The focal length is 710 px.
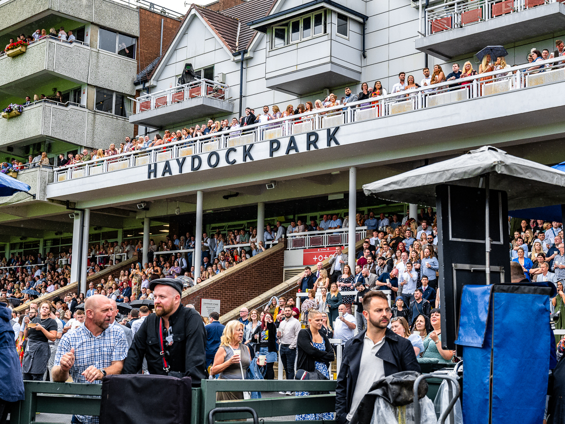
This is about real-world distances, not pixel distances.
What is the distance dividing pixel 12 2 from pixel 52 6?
398 centimetres

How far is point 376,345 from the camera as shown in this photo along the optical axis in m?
6.03

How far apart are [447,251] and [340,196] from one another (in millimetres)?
19482

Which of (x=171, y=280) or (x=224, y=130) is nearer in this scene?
(x=171, y=280)

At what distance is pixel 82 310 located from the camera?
47.3 feet

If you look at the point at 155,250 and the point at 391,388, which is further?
the point at 155,250

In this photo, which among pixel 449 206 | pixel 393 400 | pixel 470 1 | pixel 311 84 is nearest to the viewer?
pixel 393 400

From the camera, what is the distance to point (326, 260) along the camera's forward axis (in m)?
23.7

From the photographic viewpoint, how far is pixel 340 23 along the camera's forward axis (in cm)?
2572

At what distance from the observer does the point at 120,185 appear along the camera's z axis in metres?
27.4

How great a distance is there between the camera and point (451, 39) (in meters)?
22.1

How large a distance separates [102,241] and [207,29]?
12.6 meters

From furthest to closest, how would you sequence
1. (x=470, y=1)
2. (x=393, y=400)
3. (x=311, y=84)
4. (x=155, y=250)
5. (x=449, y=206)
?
1. (x=155, y=250)
2. (x=311, y=84)
3. (x=470, y=1)
4. (x=449, y=206)
5. (x=393, y=400)

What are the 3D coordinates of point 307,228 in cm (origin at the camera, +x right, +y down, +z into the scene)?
(94, 62, 2628)

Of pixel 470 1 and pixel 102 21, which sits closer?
pixel 470 1

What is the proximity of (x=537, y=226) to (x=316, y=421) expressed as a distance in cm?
1273

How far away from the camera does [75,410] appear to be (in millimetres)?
5963

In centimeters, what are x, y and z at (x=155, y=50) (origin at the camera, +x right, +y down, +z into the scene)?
(-655, -831, 3658)

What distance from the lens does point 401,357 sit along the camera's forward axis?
5.97 m

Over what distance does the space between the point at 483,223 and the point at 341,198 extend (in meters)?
19.5

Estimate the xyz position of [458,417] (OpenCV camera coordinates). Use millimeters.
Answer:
(1502, 1748, 6074)

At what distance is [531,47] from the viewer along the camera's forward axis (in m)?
22.1

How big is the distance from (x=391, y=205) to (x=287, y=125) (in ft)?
20.5
